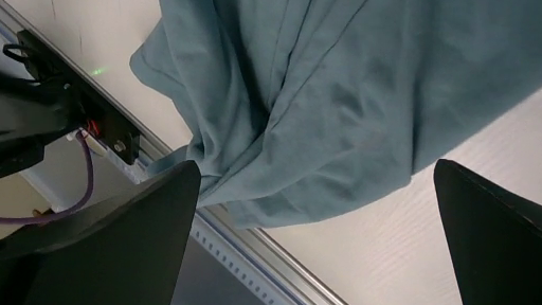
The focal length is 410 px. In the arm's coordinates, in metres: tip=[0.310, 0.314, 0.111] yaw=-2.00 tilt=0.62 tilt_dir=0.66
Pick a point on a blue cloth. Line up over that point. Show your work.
Blue cloth: at (361, 11)
Going straight down, the gripper lands at: (396, 78)
Gap right in the picture ≈ -0.023 m
Gap up in the picture ≈ 0.028 m
Picture right, in the arm's axes = (cos(yaw), sin(yaw)) = (cos(-2.00), sin(-2.00)) = (-0.416, -0.909)
Picture up, in the arm's axes = (-sin(yaw), cos(yaw)) = (0.909, -0.416)
Move = gap right * picture right + gap up * picture up = -0.023 * (-0.416, -0.909) + 0.028 * (0.909, -0.416) = (0.035, 0.009) m
New position = tip + move = (0.310, 0.314) + (0.035, 0.009) = (0.345, 0.323) m
Length of the move = sqrt(0.035^2 + 0.009^2) = 0.036 m
Lined up to begin with (within 0.02 m)? 0.036 >= 0.02, so no
